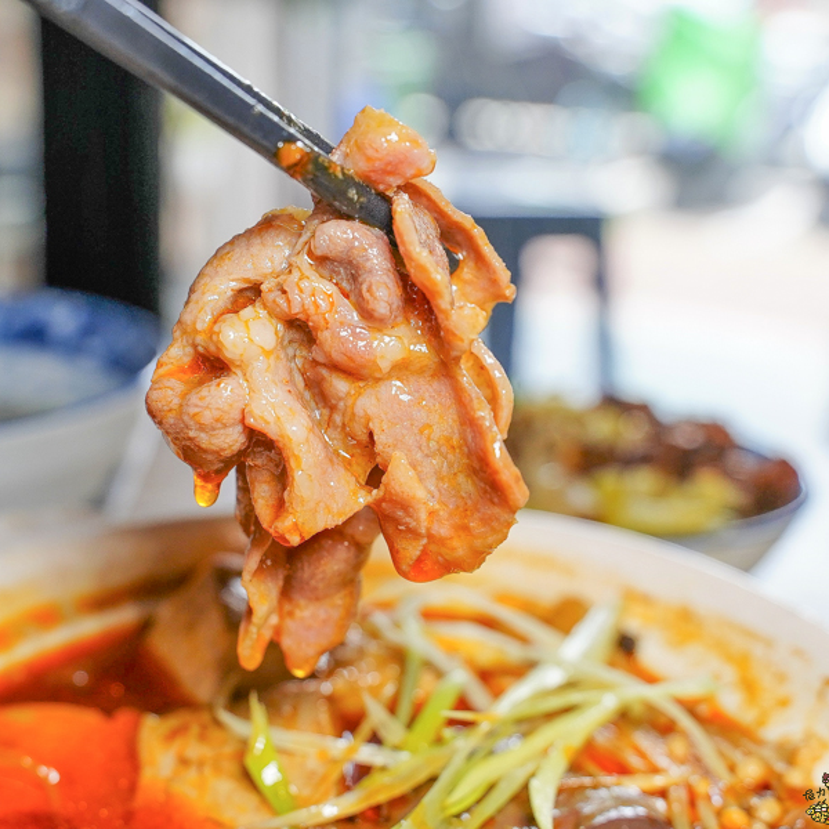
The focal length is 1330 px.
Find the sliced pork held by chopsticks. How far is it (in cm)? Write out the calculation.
Position in the image: (347, 395)
Edge pixels: (306, 673), (380, 113)
Span in pixels = √((380 - 306)² + (673 - 113)²) = 565 px
Real span ≈ 9.5 cm
Distance from the camera = focal length × real span / span in pixels = 1330 × 9.5 / 565 = 22.4 cm
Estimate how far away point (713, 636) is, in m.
0.284
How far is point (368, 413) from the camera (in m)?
0.224
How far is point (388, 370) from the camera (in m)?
0.222
